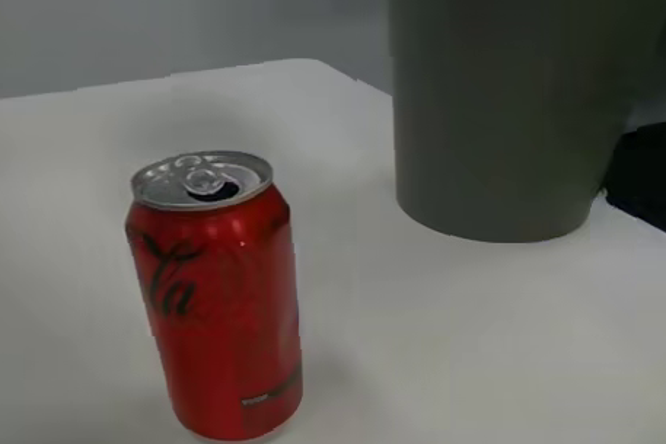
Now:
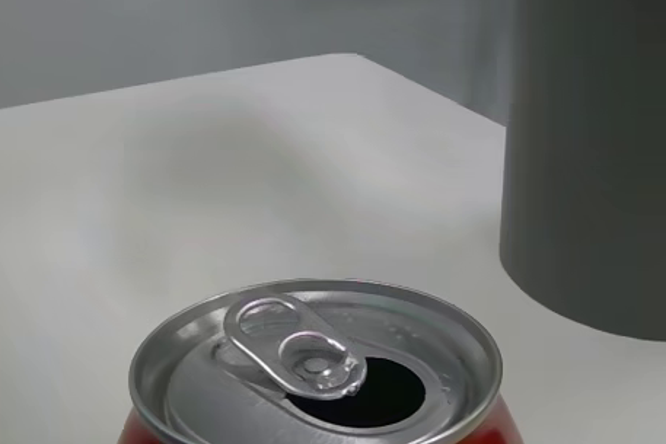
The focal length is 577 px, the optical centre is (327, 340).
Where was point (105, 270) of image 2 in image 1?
[94, 203]
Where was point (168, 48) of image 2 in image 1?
[154, 58]
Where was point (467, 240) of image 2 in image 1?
[373, 186]
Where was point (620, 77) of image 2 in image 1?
[440, 48]
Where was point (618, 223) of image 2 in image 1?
[455, 152]
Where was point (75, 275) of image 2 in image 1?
[71, 207]
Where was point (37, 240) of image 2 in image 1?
[41, 185]
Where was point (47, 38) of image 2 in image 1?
[43, 47]
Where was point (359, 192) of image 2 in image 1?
[297, 156]
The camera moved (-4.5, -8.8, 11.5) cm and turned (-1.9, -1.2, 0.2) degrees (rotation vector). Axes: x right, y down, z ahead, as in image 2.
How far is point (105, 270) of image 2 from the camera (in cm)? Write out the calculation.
Match in image 1: (94, 203)
Lens distortion: small
Corrected for the turn = (94, 203) rotated by (1.9, 1.2, -0.2) degrees = (106, 185)
Shift in y = 185 - 270 = -85 px
Pixels from centre = 185 - 340 = -155 px
Depth = (focal length × move down - pixels from centre × move ahead) / shift = (577 × (-8.8) - (-155) × 11.5) / (-85) = (-5077.6 - (-1782.5)) / (-85) = -3295.1 / (-85) = 38.8 cm
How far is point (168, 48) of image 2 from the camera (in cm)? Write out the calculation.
Match in image 1: (154, 58)
Lens distortion: small
Corrected for the turn = (154, 58) rotated by (1.9, 1.2, -0.2) degrees = (163, 36)
Shift in y = 36 - 48 = -12 px
Pixels from centre = 36 - 340 = -304 px
Depth = (focal length × move down - pixels from centre × move ahead) / shift = (577 × (-8.8) - (-304) × 11.5) / (-12) = (-5077.6 - (-3496)) / (-12) = -1581.6 / (-12) = 131.8 cm
